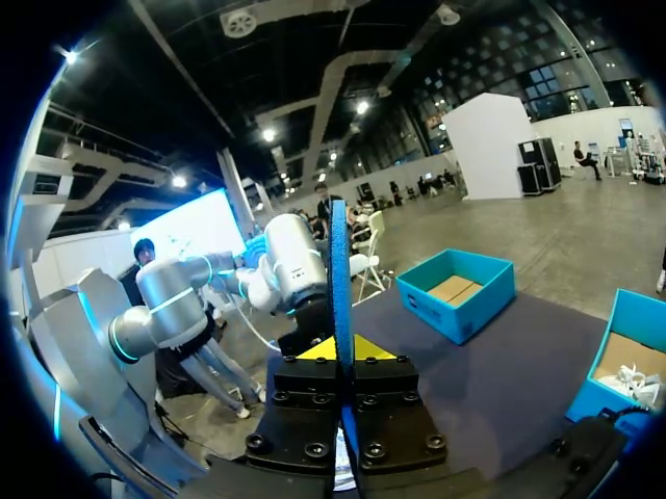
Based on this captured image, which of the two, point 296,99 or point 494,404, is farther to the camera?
point 296,99

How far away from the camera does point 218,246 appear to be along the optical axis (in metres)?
1.695

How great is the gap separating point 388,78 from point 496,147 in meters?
3.610

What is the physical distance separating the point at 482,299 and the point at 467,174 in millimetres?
6247

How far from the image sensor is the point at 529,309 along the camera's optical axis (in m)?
0.520

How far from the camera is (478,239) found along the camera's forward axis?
3.063 meters

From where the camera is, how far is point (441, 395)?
1.403ft

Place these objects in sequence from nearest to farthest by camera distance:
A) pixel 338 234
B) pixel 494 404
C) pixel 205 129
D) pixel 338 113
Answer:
1. pixel 338 234
2. pixel 494 404
3. pixel 205 129
4. pixel 338 113

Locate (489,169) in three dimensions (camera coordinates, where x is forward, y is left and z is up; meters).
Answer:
(4.642, -3.796, 2.293)

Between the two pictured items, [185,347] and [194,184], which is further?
[194,184]

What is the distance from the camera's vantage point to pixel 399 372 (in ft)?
0.253

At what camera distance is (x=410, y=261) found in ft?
10.969

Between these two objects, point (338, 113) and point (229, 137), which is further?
point (338, 113)

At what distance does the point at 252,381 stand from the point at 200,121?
554.8cm

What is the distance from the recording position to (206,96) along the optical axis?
10.303ft

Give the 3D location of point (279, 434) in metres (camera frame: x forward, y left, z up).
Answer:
(0.050, 0.022, -0.057)

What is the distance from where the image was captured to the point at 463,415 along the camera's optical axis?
34.3 cm

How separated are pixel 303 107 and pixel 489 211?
17.875ft

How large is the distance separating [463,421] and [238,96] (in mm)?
6017

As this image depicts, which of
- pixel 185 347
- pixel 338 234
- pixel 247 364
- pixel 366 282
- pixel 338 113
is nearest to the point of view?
pixel 338 234

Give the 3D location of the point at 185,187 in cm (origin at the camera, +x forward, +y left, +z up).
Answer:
(468.4, 452.3, 190.2)

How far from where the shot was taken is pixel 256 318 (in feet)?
11.649

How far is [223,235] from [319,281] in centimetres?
171.6
